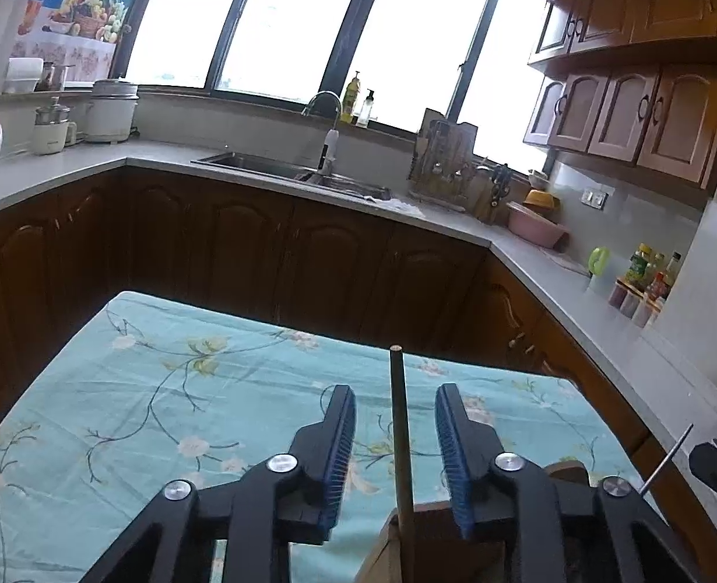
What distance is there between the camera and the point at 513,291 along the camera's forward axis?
111.6 centimetres

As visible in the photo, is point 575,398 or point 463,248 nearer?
point 575,398

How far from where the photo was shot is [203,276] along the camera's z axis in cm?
131.0

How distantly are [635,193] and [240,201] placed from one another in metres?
1.620

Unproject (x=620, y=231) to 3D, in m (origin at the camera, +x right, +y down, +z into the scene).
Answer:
(1.159, -0.279, 1.306)

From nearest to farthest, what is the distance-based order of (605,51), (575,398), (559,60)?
(575,398) → (605,51) → (559,60)

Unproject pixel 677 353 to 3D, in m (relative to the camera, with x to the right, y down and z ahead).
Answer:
(0.870, 0.165, 0.703)

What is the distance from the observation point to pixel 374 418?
0.376m

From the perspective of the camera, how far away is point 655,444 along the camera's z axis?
0.428m

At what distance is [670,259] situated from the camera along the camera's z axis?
0.985 metres

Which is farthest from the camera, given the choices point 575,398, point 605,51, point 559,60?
point 559,60

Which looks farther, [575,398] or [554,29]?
[554,29]

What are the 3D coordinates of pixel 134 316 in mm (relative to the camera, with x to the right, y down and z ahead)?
(-295, 30, 414)

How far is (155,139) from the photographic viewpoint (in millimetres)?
1614

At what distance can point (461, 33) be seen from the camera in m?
1.498

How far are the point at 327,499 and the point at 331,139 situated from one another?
162.9 centimetres

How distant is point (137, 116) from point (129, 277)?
3.134 ft

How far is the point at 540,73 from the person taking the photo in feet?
5.304

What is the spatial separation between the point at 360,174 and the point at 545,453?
1.585m

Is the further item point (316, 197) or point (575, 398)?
point (316, 197)

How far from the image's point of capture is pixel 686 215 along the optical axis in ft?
2.979

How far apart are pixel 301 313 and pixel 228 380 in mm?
1013

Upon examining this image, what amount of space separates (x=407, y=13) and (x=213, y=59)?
100.7 cm
